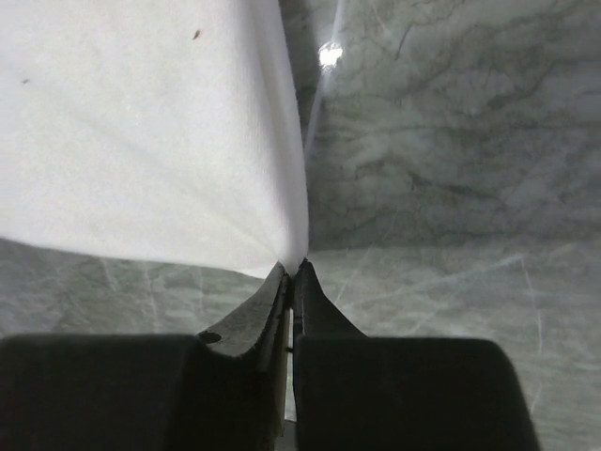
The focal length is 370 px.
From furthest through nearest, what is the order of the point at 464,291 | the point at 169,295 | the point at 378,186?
the point at 169,295 → the point at 464,291 → the point at 378,186

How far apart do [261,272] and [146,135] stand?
0.074 metres

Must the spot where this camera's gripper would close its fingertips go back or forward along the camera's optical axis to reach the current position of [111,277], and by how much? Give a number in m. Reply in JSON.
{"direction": "forward", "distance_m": 0.089}

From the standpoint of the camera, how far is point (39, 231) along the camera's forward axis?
0.179 m

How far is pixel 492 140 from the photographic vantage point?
104mm

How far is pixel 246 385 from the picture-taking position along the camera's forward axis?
2.05 inches

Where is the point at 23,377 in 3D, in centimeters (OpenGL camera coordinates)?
(-2.5, -1.3, -3.2)

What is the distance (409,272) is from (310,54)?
0.095 meters

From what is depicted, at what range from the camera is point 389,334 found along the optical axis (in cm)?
19.4

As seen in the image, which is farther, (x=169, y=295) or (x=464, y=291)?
(x=169, y=295)

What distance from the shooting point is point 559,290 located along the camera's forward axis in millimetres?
137

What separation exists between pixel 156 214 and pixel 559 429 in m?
0.256

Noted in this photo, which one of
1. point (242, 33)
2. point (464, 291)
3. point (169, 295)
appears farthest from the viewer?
point (169, 295)

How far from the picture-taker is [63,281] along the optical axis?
0.266 m

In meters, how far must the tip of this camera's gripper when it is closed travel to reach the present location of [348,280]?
0.032

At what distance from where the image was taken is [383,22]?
3.54 inches

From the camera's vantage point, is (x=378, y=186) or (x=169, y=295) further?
(x=169, y=295)

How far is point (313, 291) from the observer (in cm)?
10.7

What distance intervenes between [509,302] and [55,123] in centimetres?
18.8

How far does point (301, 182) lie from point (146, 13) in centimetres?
6.5

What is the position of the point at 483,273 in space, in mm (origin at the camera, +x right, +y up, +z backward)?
(68, -19, -142)

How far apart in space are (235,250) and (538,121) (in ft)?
0.380

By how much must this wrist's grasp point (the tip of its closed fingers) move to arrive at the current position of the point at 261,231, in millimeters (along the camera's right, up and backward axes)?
(-12, 15, 8)

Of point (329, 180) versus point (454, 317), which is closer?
point (329, 180)

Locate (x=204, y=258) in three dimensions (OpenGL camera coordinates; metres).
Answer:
(-0.047, -0.016, -0.166)

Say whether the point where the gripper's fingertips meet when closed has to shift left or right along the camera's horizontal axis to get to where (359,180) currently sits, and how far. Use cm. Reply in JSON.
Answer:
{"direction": "right", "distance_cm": 2.3}

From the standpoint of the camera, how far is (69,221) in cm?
16.9
